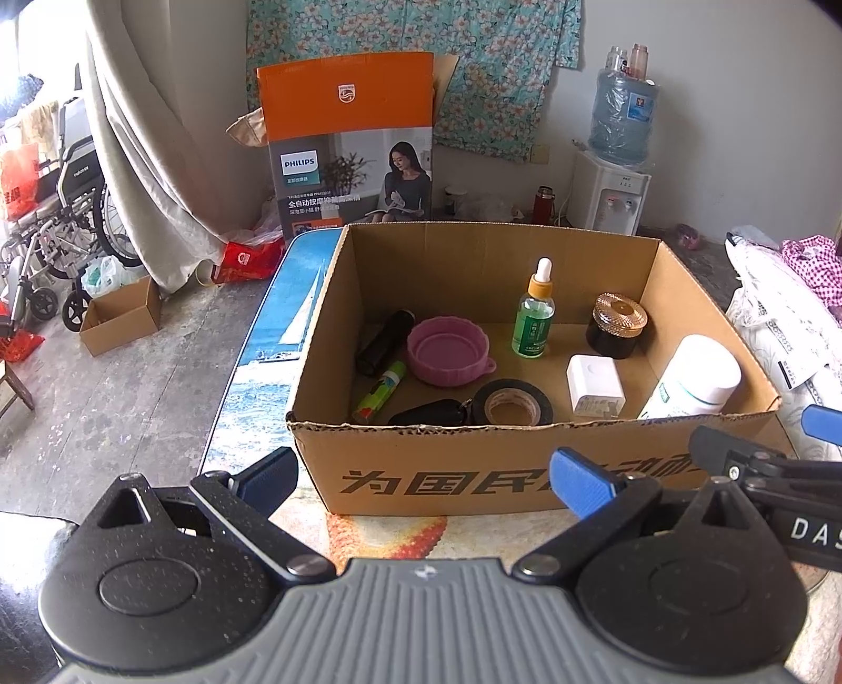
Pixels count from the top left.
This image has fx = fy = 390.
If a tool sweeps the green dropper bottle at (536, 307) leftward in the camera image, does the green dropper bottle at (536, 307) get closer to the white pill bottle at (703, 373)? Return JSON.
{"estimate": "no"}

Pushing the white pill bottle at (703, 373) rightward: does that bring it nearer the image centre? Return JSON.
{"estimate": "no"}

